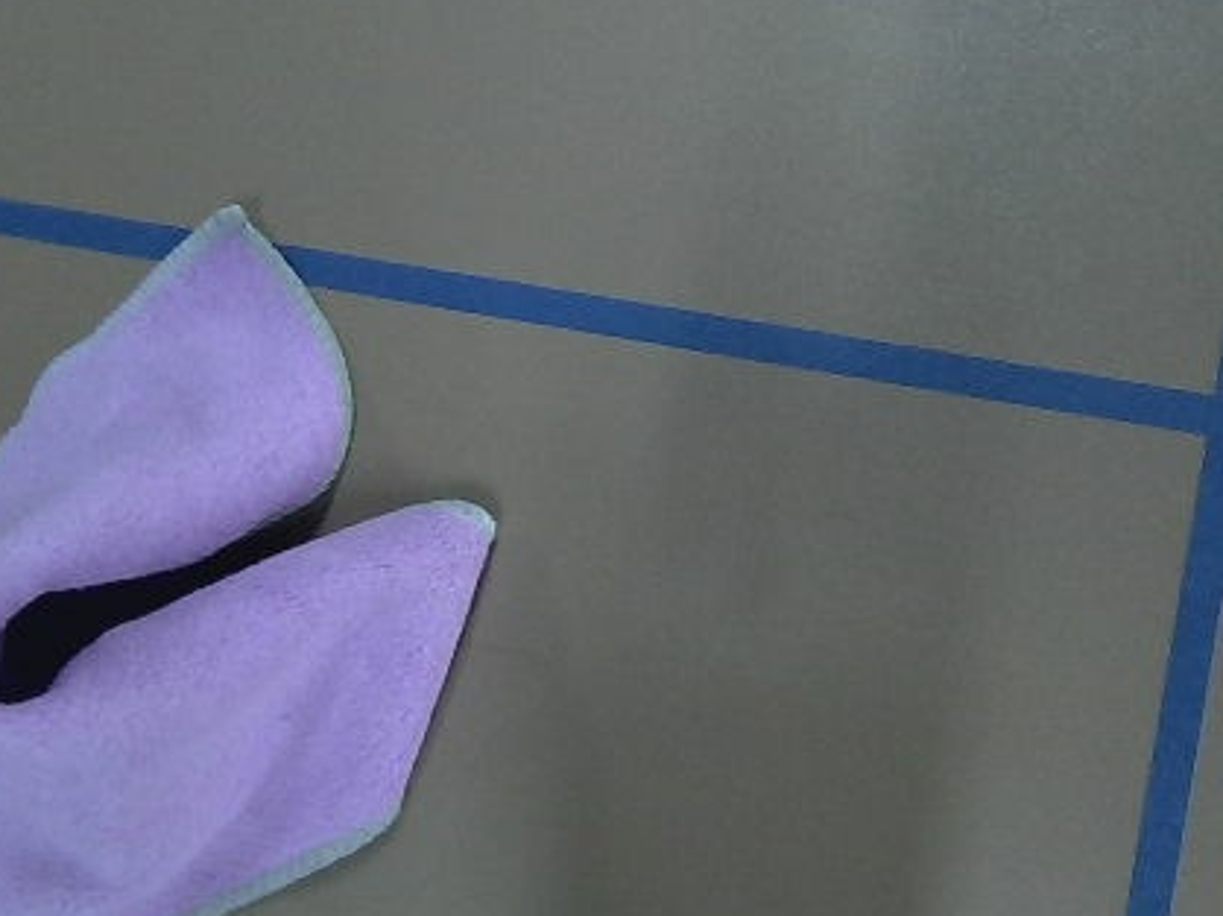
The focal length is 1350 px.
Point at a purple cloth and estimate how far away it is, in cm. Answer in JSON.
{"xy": [223, 744], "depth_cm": 30.8}
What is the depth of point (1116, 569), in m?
0.325
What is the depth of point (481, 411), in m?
0.350
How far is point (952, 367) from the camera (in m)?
0.335
